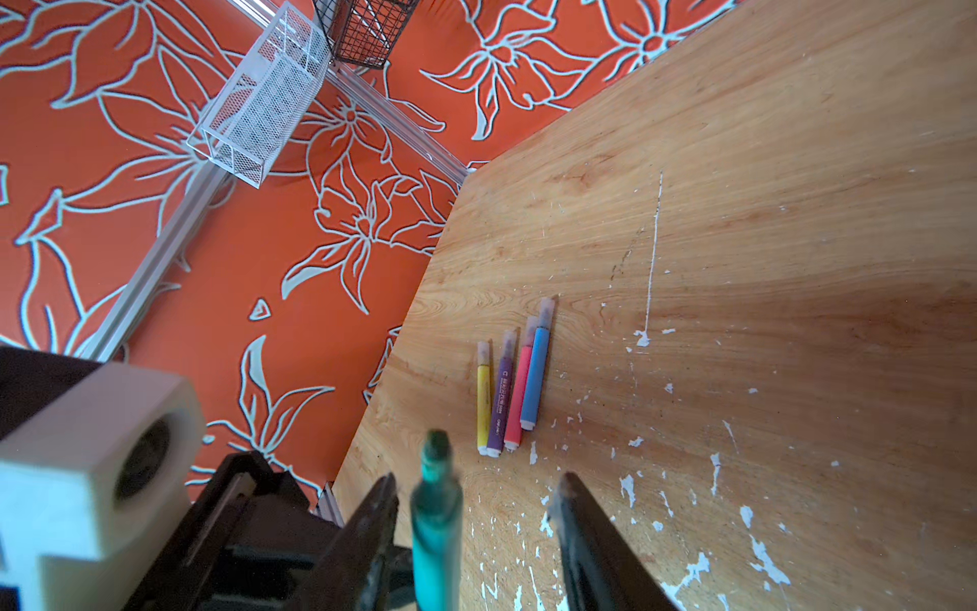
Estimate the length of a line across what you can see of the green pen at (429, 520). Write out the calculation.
Physical size ~ 1.4 cm
Edges: (411, 520), (461, 520)
Apparent size = 461 - 411 = 50 px
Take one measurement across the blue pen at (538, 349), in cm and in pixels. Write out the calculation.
Physical size ~ 13.6 cm
Edges: (526, 430), (547, 298)
Apparent size = sqrt((547 - 526)**2 + (430 - 298)**2) = 134 px
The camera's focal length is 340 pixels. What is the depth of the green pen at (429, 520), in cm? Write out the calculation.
Distance from the camera = focal length * physical size / apparent size = 340 * 1.4 / 50 = 9.5 cm
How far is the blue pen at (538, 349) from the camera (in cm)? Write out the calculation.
Distance from the camera = focal length * physical size / apparent size = 340 * 13.6 / 134 = 34.5 cm
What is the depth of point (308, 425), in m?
0.694
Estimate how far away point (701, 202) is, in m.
0.297
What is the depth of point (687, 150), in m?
0.335
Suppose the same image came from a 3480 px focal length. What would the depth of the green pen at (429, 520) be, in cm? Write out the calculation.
Distance from the camera = focal length * physical size / apparent size = 3480 * 1.4 / 50 = 97.4 cm
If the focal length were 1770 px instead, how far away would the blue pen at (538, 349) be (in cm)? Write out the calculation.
Distance from the camera = focal length * physical size / apparent size = 1770 * 13.6 / 134 = 179.6 cm
